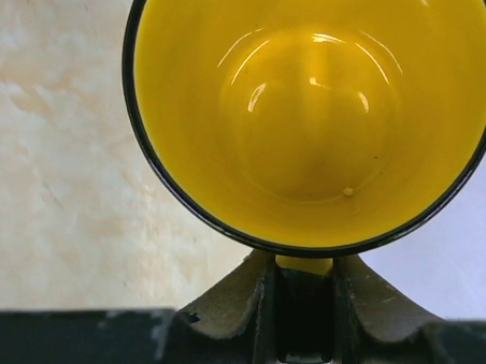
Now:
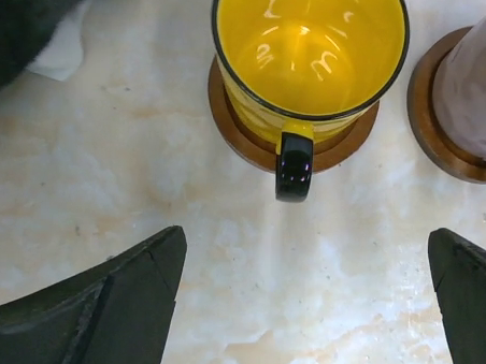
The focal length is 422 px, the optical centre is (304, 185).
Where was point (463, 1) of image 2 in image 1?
out of view
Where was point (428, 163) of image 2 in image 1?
out of view
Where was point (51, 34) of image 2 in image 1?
out of view
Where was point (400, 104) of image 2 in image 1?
out of view
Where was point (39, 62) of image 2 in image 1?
out of view
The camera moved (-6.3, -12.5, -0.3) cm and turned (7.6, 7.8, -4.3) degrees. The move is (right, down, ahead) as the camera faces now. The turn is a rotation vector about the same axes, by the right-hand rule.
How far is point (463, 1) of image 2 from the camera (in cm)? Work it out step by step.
Same point in image 1: out of view, so can't triangulate
Depth ≈ 29.9 cm
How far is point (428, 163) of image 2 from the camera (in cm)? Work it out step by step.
Same point in image 1: out of view, so can't triangulate
Depth ≈ 28.4 cm
